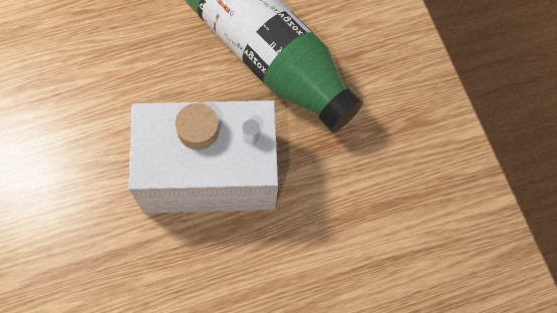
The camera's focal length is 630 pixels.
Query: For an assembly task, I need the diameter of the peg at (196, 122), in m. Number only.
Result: 0.03
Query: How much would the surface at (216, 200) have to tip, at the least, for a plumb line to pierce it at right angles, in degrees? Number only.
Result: 90
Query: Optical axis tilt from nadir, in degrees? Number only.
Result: 21
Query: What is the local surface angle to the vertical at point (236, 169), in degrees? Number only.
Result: 90
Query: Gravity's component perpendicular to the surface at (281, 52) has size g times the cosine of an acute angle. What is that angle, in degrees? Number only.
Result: 24
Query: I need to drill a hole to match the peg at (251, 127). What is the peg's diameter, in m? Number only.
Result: 0.01
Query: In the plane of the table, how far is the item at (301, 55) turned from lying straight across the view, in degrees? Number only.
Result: 48
